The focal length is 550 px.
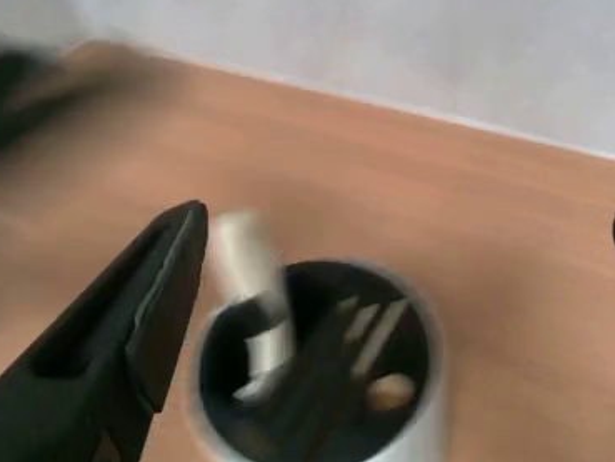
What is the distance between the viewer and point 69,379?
3.19 inches

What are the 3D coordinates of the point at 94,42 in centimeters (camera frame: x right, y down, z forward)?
(-43.1, -38.6, 116.0)

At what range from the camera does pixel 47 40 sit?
1097 mm

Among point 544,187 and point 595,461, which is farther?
point 544,187

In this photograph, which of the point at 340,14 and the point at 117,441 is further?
the point at 340,14

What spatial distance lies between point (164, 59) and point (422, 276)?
72.5 centimetres

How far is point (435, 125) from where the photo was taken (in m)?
0.804

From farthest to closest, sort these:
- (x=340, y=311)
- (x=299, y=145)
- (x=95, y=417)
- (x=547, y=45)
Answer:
1. (x=299, y=145)
2. (x=547, y=45)
3. (x=340, y=311)
4. (x=95, y=417)

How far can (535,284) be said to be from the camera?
0.571m

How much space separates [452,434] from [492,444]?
36 millimetres

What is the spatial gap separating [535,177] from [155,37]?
74.4 cm

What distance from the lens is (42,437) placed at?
0.069 metres

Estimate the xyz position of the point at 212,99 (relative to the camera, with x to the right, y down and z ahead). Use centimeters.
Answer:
(-16.3, -23.1, 97.4)

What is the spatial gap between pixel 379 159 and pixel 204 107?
34.9 cm

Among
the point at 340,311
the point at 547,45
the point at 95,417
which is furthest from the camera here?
the point at 547,45

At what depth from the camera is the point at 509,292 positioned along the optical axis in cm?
57.0

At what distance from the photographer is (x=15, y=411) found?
0.240 feet

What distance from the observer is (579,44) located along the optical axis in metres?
0.599

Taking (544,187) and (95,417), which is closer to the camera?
(95,417)

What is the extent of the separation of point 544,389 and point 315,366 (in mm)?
280

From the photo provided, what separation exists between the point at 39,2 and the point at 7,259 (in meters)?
0.563

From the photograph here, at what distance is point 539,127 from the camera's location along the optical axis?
70.2 centimetres

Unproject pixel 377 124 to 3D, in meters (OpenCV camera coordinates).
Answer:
(0.111, -0.166, 0.837)
